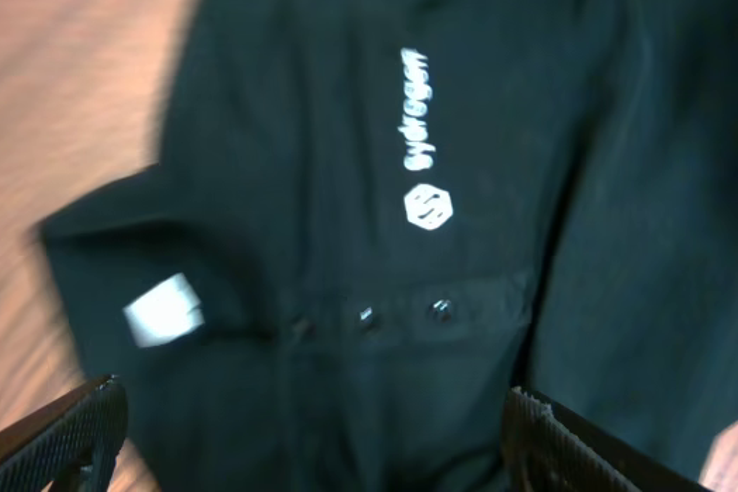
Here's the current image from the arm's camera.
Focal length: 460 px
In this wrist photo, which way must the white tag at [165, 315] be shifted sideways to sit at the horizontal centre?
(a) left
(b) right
(b) right
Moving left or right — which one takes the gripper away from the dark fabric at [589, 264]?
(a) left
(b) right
(a) left
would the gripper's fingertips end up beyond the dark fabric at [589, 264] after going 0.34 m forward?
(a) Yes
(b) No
(a) Yes
